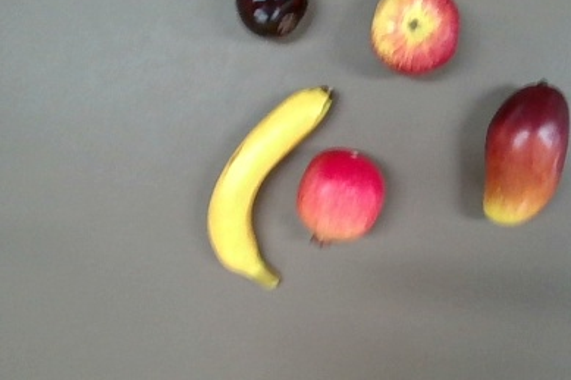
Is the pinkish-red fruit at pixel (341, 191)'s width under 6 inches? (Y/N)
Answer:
Y
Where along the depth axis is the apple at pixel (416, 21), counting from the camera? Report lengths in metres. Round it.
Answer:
0.44 metres
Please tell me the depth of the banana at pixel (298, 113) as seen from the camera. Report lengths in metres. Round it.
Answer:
0.49 metres
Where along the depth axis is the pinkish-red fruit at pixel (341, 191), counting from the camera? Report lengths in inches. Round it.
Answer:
18 inches
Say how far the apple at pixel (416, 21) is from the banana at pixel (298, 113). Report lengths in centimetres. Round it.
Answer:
12 centimetres
